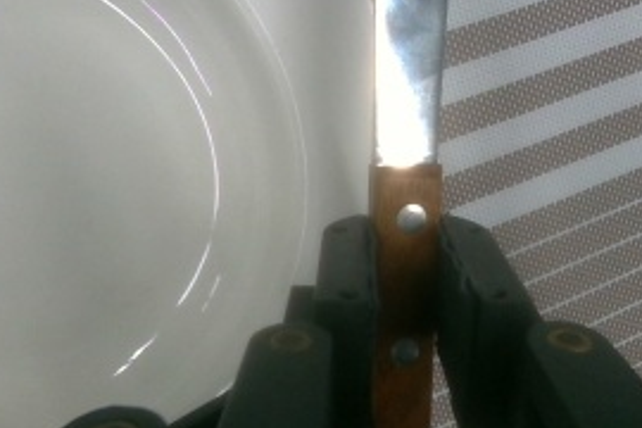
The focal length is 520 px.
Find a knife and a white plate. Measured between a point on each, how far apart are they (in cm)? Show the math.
Knife: at (407, 417), depth ≈ 9.2 cm
White plate: at (112, 98), depth ≈ 14.8 cm
Offset across the image ≈ 10.6 cm
Depth offset = 14.8 − 9.2 = 5.6 cm
Total distance = √(offset across the image² + depth offset²) = √(10.6² + 5.6²) = 12.0 cm
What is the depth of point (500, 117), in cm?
18.4
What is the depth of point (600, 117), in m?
0.20
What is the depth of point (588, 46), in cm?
18.9
